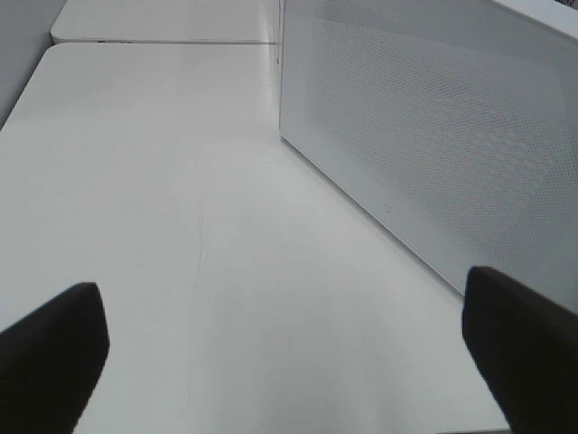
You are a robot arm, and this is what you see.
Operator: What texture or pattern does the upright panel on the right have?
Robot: It is covered in a fine, regular pattern of tiny dots, like a mesh.
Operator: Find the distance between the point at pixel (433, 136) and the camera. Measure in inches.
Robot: 14.1 inches
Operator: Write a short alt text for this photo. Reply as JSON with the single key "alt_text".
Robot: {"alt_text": "A bare, pale surface beside an upright panel, with dark gripper fingers in the lower corners."}
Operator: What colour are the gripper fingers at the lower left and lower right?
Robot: The gripper fingers are black.
